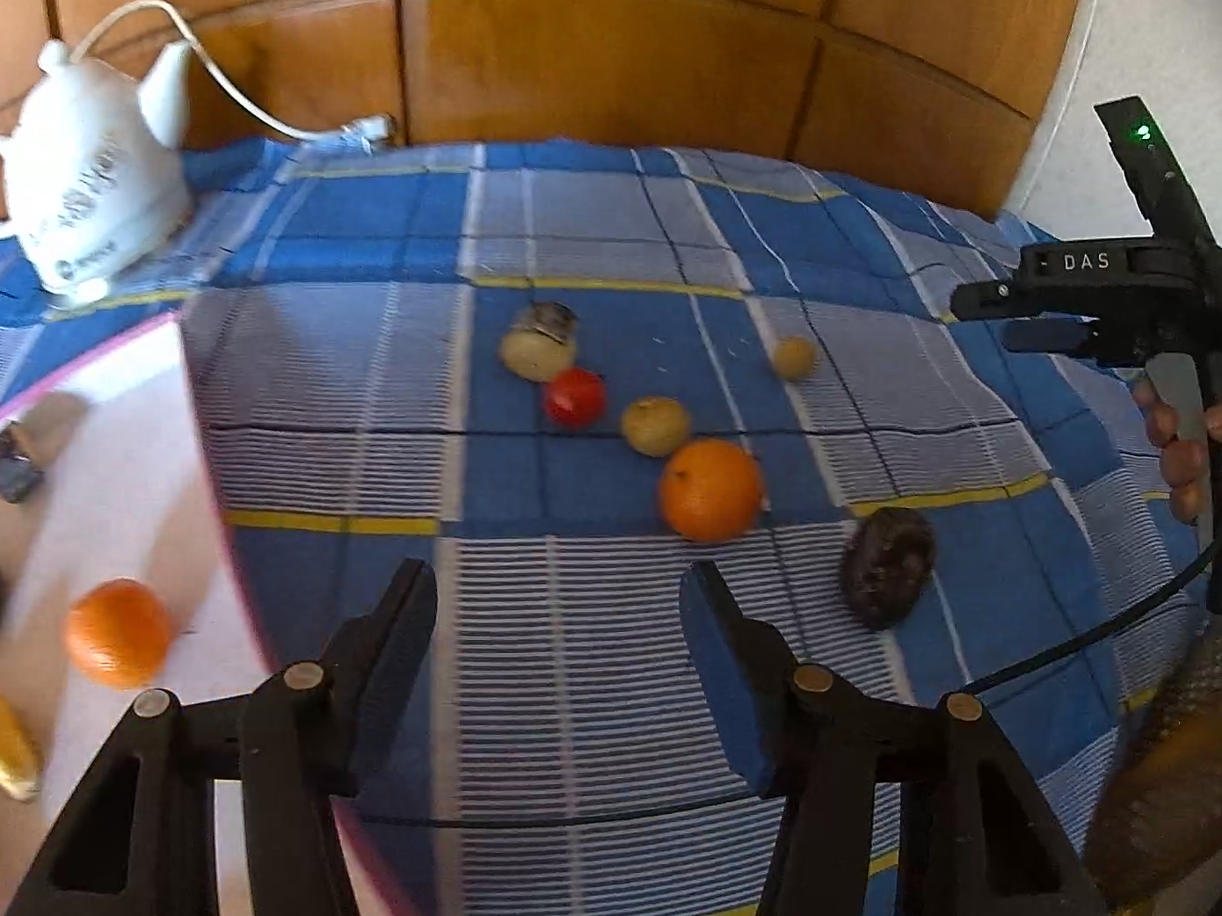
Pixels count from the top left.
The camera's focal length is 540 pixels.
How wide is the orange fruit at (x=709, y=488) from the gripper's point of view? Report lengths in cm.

3.8

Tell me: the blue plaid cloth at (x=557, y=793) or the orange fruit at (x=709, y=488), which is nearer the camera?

blue plaid cloth

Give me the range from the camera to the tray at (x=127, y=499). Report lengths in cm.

18.5

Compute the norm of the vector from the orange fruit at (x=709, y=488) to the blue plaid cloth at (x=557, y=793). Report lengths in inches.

4.5

